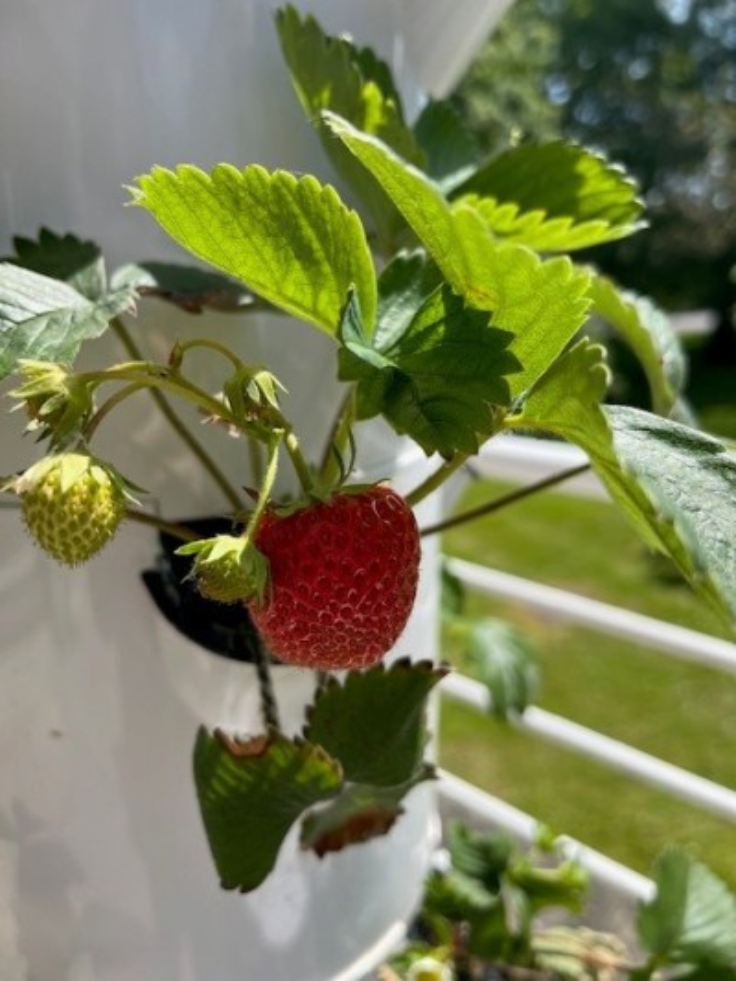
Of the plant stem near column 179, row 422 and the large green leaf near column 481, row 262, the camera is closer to the large green leaf.
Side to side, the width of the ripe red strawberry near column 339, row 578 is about 32 mm.
